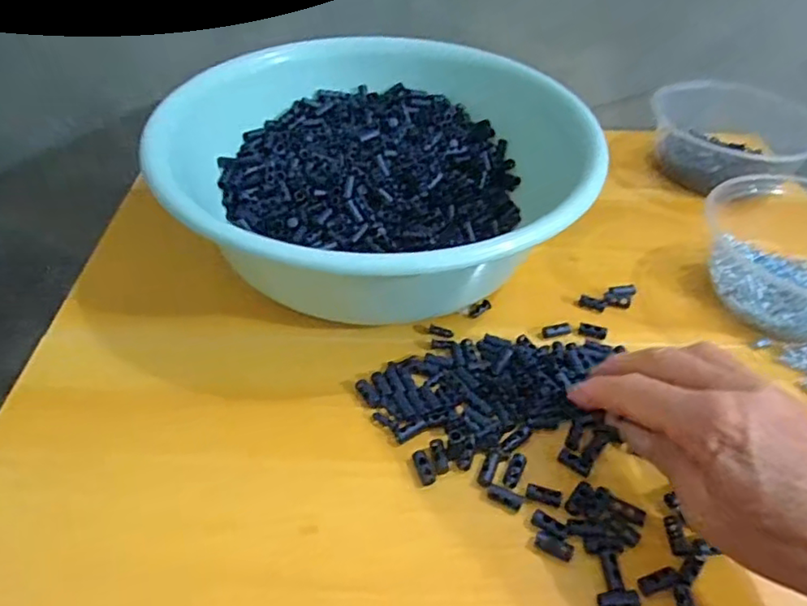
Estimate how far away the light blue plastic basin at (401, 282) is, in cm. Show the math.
Edges: (142, 175), (608, 175)
Actual size ≈ 35.3 cm
Size in the image = 608 - 142 = 466 px
Focal length ≈ 600 px
Depth = focal length * actual size / size in the image = 600 * 35.3 / 466 = 45.5 cm
